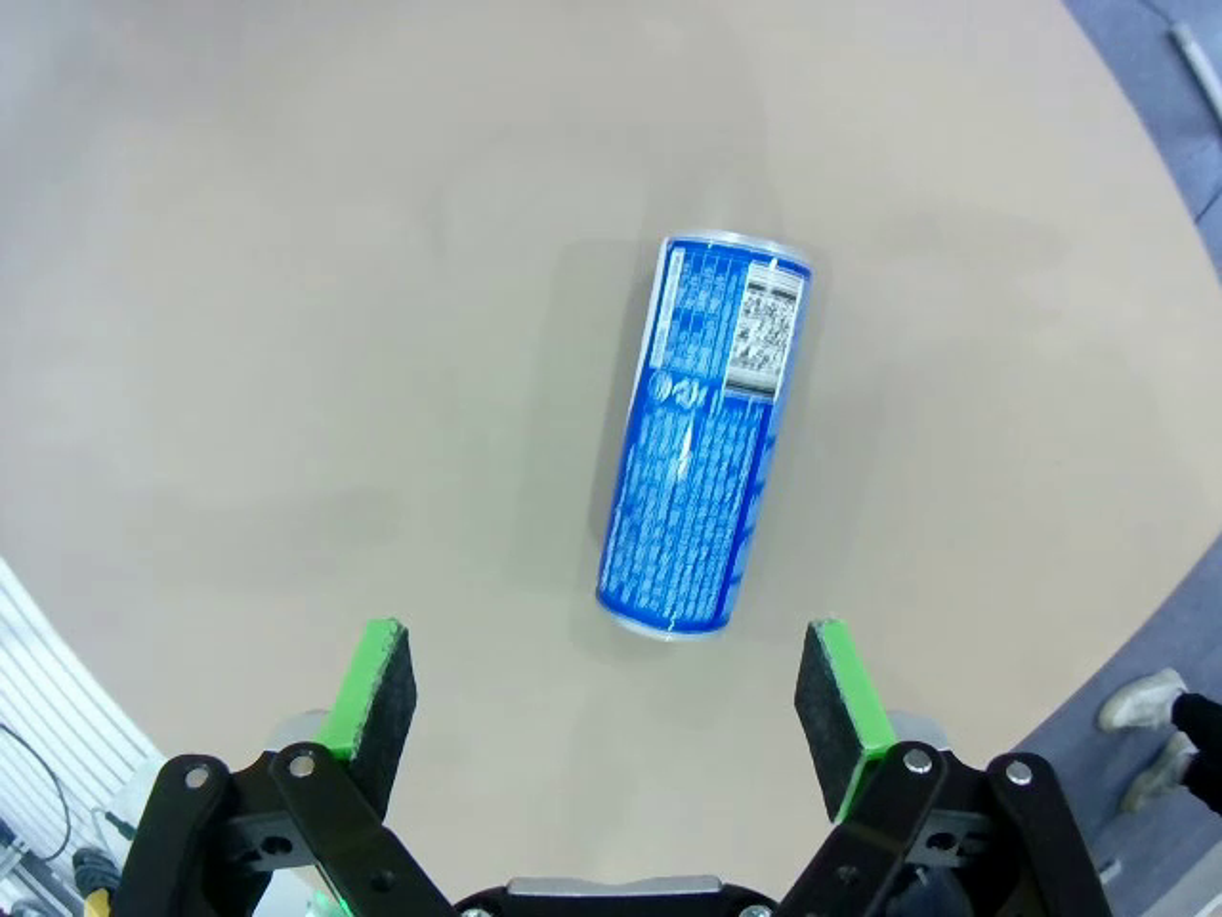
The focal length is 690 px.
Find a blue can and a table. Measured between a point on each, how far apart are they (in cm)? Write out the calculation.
Blue can: at (703, 459), depth: about 22.2 cm
Table: at (289, 289), depth: about 25.5 cm
Offset across the image: about 17.6 cm
Depth offset = 25.5 - 22.2 = 3.3 cm
Straight-line distance = sqrt(offset across the image^2 + depth offset^2) = sqrt(17.6^2 + 3.3^2) = 17.9 cm
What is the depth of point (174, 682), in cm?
29.8
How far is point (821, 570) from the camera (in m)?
0.290
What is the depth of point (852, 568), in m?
0.291
